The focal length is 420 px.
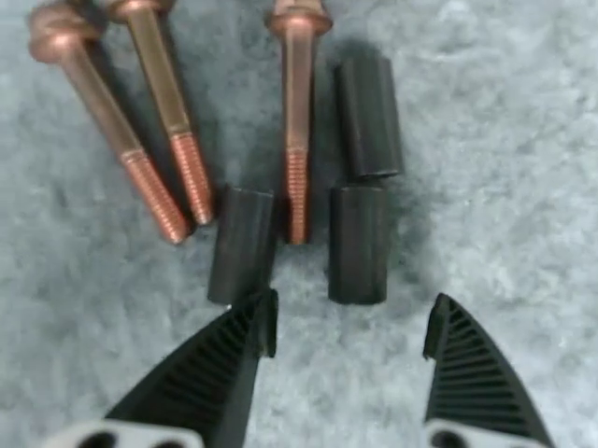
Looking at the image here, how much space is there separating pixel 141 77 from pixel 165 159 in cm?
2.6

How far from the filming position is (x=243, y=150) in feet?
0.428

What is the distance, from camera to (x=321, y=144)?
0.132 metres

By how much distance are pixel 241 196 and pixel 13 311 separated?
7.9 centimetres

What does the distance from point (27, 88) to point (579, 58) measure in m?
0.173

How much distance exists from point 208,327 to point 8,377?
7.5 cm

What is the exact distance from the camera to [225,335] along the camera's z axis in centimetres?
10.2

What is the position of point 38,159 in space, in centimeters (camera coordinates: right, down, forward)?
(-8.2, -2.0, 12.7)

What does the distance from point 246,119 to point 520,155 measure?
3.47 inches

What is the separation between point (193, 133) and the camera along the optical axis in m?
0.124

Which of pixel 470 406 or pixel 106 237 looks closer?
pixel 470 406

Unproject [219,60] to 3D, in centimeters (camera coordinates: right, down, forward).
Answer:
(-2.8, -5.0, 13.0)

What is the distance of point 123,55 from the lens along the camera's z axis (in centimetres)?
12.8

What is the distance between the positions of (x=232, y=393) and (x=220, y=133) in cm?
7.7

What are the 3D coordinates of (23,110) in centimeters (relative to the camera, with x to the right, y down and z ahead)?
(-8.6, -3.4, 12.7)

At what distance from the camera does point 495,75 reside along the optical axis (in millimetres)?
135

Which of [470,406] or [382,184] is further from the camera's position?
[382,184]

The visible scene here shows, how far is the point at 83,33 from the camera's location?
11.9cm

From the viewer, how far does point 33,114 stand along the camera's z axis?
127 mm

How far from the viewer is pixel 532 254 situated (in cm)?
13.7

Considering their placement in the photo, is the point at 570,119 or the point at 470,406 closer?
the point at 470,406
